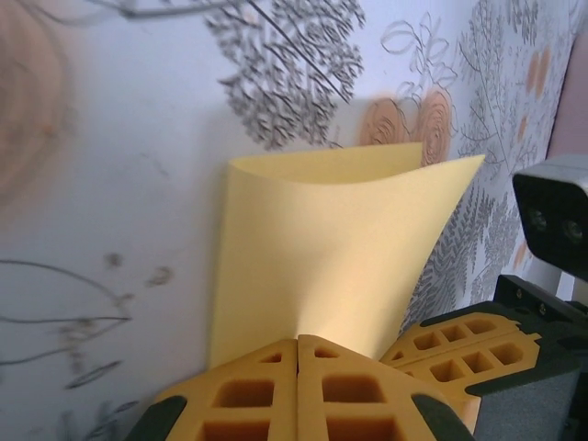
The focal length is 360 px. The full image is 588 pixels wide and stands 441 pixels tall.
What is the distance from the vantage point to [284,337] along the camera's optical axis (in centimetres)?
9.0

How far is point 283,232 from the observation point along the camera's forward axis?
77mm

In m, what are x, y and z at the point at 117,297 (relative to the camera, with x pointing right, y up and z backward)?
(-0.028, -0.012, -0.057)

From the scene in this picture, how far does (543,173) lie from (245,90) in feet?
0.43

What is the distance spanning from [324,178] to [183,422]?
0.06 meters

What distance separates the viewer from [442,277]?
0.630ft

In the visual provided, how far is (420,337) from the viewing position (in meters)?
0.16

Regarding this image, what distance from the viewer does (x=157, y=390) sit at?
6.7 cm

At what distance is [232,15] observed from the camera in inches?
2.44

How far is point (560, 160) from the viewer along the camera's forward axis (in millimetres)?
143

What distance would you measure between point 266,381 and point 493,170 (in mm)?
214

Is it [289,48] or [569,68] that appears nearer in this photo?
[289,48]

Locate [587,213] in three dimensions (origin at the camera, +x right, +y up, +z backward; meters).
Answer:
(0.104, 0.002, -0.125)

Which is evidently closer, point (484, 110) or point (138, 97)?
point (138, 97)

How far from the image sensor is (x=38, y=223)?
4.7 centimetres

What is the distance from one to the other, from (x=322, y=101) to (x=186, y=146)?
1.51 inches

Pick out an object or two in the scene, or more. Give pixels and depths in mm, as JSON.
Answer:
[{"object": "paper", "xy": [322, 249], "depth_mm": 89}]

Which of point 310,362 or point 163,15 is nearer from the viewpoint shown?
point 163,15
